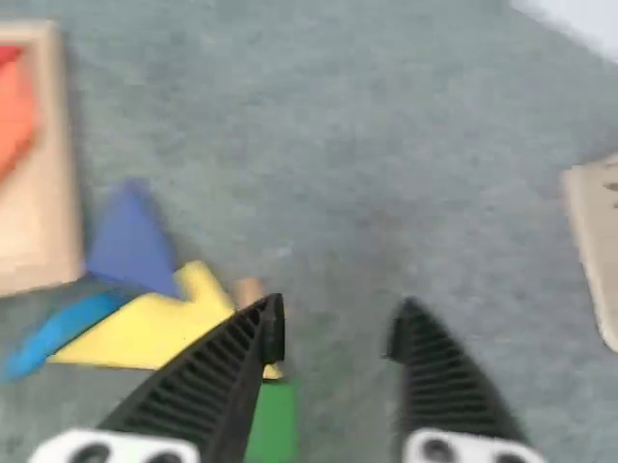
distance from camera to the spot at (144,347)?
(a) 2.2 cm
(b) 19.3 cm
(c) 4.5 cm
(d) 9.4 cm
b
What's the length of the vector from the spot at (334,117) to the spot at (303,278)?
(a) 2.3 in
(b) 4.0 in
b
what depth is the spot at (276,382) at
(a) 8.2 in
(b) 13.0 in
a
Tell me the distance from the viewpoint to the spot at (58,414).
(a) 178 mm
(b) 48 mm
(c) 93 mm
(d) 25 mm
a
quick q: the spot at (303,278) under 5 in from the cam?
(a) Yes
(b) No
b
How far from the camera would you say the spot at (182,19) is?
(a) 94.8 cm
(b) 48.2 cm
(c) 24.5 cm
c
